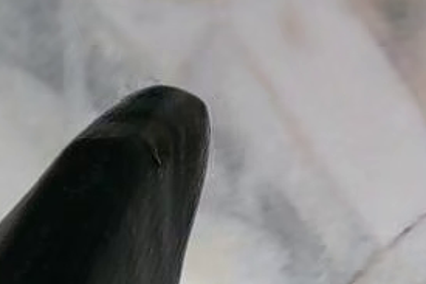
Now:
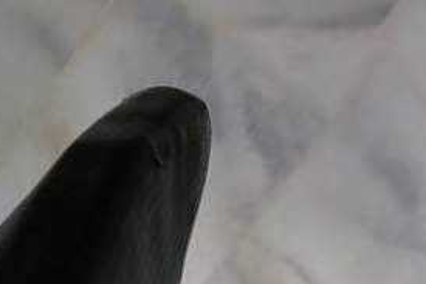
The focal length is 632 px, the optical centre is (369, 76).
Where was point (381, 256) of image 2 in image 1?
[203, 221]
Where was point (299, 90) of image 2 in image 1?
[139, 51]
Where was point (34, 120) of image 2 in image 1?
out of view
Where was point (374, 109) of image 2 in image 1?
[207, 76]
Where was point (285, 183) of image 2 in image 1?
hidden
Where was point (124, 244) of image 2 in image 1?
on the gripper
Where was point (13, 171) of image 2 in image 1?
out of view
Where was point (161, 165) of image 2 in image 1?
on the gripper
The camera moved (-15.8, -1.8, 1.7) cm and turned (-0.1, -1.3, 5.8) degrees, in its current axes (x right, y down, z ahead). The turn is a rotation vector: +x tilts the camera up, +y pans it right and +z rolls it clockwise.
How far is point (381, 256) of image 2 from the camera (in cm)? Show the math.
Match in image 1: (203, 221)
Lens distortion: small
Corrected for the turn = (203, 221) rotated by (0.1, 1.3, -5.8) degrees = (234, 234)
Disparity in x = 234 - 381 = -147 px
Pixels from centre = 234 - 369 = -135 px
Depth = (focal length * move right - pixels from centre * move ahead) / disparity = (632 * (-15.8) - (-135) * 1.7) / (-147) = (-9985.6 - (-229.5)) / (-147) = -9756.1 / (-147) = 66.4 cm
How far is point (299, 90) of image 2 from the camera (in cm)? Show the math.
Match in image 1: (139, 51)
Lens distortion: small
Corrected for the turn = (139, 51) rotated by (0.1, 1.3, -5.8) degrees = (154, 73)
Disparity in x = 154 - 299 = -145 px
Pixels from centre = 154 - 369 = -215 px
Depth = (focal length * move right - pixels from centre * move ahead) / disparity = (632 * (-15.8) - (-215) * 1.7) / (-145) = (-9985.6 - (-365.5)) / (-145) = -9620.1 / (-145) = 66.3 cm
